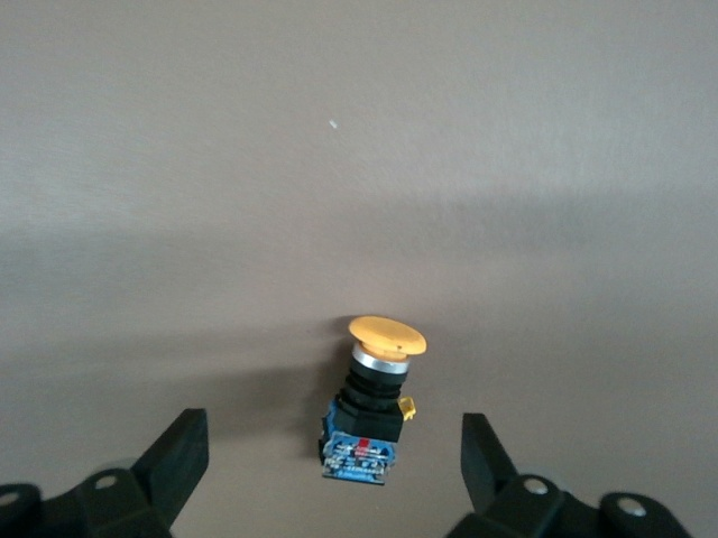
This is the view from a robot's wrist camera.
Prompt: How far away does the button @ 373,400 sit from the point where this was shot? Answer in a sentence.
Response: From where the picture was taken, the button @ 373,400 is about 8.2 in away.

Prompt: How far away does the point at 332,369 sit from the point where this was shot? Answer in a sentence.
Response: From where the picture was taken, the point at 332,369 is about 9.1 in away.

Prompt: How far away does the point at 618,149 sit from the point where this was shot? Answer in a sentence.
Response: From where the picture was taken, the point at 618,149 is about 9.3 in away.

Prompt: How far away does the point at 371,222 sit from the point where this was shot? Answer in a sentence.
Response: From where the picture was taken, the point at 371,222 is about 8.7 in away.

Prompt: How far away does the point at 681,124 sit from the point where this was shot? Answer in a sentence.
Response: From where the picture was taken, the point at 681,124 is about 9.4 in away.

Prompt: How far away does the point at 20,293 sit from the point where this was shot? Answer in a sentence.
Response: From where the picture was taken, the point at 20,293 is about 7.9 in away.

